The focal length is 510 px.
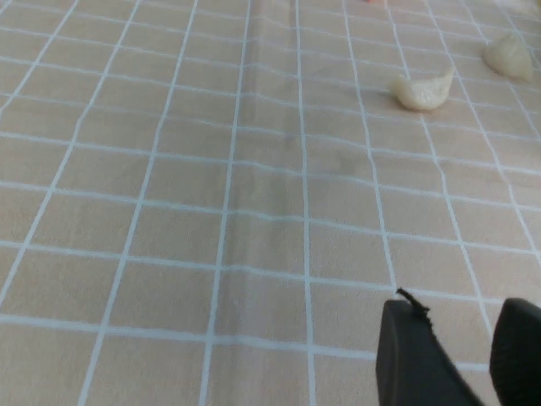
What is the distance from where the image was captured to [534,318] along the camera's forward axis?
0.106 metres

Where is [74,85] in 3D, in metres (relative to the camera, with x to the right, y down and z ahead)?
(-0.134, -0.080, 0.347)

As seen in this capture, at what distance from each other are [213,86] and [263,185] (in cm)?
10.7

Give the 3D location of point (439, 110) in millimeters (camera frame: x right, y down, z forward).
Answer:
(133, -73, 408)

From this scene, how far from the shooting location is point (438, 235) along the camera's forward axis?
0.307 meters

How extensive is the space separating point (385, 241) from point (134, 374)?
0.157 meters

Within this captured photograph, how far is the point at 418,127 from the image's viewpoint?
38.5cm

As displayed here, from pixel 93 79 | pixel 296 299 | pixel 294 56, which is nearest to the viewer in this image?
pixel 296 299

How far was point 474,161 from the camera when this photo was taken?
367mm

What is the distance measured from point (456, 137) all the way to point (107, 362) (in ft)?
0.957

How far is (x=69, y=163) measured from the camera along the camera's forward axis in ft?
0.967

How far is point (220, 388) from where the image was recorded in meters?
0.217

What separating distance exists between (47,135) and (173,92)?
0.093 metres

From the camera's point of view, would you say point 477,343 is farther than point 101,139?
No

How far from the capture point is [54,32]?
38.8 cm

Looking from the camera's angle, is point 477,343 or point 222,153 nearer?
point 477,343

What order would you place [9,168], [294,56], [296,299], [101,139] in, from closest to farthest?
[296,299]
[9,168]
[101,139]
[294,56]

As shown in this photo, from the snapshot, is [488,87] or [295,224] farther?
[488,87]

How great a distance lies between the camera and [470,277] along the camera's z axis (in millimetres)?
288

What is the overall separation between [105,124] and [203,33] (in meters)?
0.145

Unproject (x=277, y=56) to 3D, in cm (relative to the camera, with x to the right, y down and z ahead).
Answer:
(0.6, -12.1, 42.2)

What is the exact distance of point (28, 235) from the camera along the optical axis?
0.836ft

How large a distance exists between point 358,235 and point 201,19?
256 millimetres
